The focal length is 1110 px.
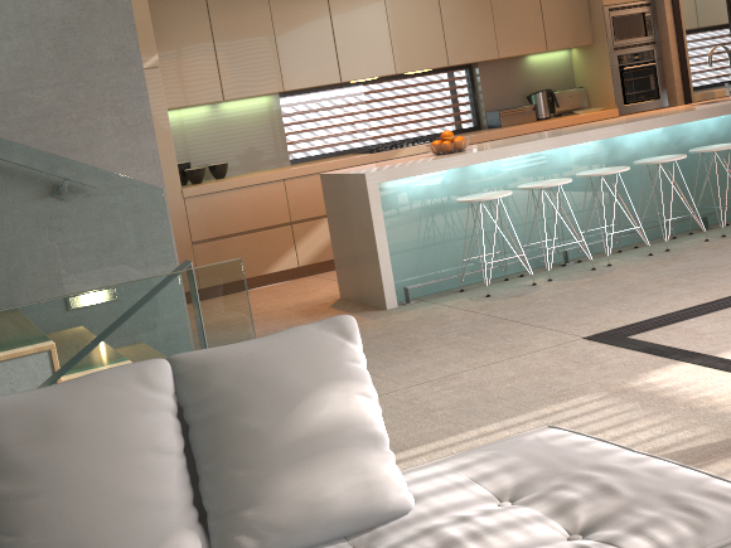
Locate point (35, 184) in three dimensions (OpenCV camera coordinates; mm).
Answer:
(-1482, -404, 5029)

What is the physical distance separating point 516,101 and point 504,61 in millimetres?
400

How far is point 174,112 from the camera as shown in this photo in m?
9.27

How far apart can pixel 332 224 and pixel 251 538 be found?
17.7 feet

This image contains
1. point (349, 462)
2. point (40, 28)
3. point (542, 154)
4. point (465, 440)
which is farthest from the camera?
point (542, 154)

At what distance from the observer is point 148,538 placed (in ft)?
7.92

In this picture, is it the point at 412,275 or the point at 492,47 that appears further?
the point at 492,47

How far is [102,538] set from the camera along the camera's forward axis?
2370 mm

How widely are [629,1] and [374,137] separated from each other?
2717mm

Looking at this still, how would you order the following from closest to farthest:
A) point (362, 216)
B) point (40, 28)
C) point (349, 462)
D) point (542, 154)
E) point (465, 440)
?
point (349, 462)
point (465, 440)
point (40, 28)
point (362, 216)
point (542, 154)

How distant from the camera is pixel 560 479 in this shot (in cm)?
271

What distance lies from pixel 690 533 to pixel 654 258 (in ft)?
17.7

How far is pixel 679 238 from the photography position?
8.09 metres

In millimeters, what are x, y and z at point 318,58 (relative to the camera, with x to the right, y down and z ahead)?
(-398, -1817, 9316)

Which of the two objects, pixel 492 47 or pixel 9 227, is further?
pixel 492 47

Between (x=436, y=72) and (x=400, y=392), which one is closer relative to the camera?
(x=400, y=392)

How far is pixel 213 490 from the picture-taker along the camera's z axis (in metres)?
2.52

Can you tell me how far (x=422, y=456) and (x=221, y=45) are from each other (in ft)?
18.1

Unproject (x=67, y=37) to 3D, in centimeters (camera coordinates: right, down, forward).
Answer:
(-169, -135, 631)

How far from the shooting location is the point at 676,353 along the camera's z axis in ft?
16.7

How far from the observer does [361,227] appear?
735 centimetres

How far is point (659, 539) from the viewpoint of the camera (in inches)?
89.2

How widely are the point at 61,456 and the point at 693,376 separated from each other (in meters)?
3.10
